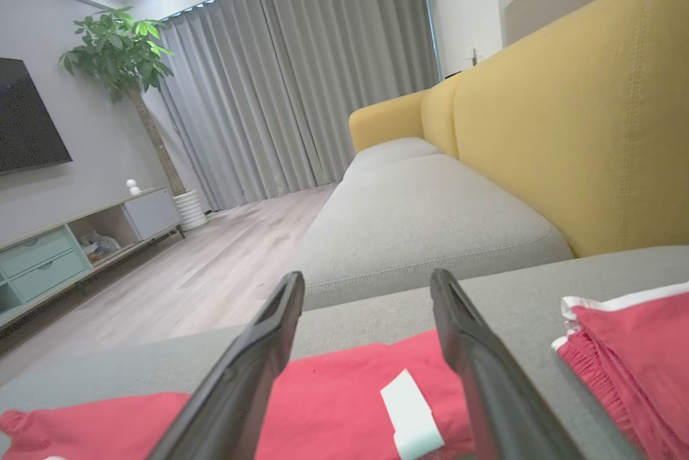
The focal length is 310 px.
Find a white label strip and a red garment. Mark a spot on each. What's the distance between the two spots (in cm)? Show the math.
White label strip: pixel (418, 438), depth ≈ 17.6 cm
Red garment: pixel (667, 356), depth ≈ 17.4 cm
Offset in the image plane ≈ 15.2 cm
Depth offset = 17.6 - 17.4 = 0.2 cm
Distance = sqrt(offset in the image plane^2 + depth offset^2) = sqrt(15.2^2 + 0.2^2) = 15.2 cm
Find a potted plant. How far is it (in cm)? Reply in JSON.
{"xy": [117, 55], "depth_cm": 244.9}
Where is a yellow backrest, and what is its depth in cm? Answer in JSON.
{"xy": [614, 112], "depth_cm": 41.6}
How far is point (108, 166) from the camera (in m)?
2.591
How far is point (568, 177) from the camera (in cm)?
53.5
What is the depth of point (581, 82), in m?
0.460
